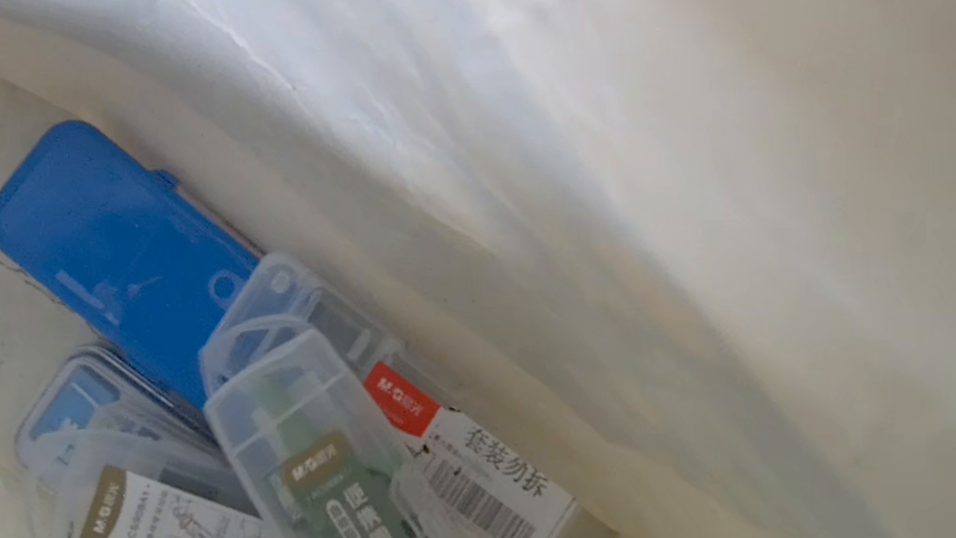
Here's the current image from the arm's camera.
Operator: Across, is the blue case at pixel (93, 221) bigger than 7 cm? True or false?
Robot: false
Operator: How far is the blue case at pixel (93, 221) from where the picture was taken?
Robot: Its depth is about 21.9 cm.
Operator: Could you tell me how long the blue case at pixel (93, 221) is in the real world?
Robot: About 8.0 cm, I think.
